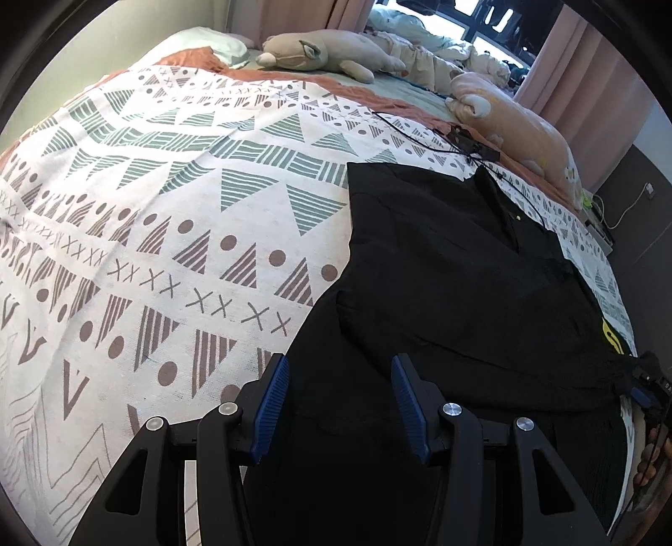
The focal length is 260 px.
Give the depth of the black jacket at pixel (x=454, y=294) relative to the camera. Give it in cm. The black jacket at pixel (x=454, y=294) sits about 19.8 cm away.
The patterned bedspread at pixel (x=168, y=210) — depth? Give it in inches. It's roughly 7.7 in from the lens.
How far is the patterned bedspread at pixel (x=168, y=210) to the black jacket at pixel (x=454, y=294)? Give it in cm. It's about 26.5 cm.
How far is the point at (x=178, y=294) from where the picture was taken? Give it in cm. I'd say 15.8 cm.
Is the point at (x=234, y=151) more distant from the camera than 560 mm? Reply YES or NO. NO
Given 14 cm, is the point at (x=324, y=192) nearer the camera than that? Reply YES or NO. NO
